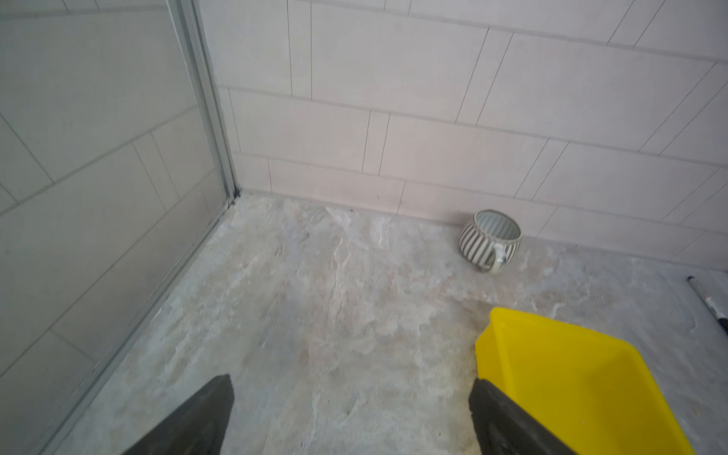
* **the spot at column 486, row 360 distance to camera:** 310 mm
* **the spot at column 171, row 410 or the spot at column 187, row 282 farther away:** the spot at column 187, row 282
* **the spot at column 327, row 189 depth value:** 553 mm
* **distance the spot at column 327, row 189 to the spot at column 171, row 410:** 407 mm
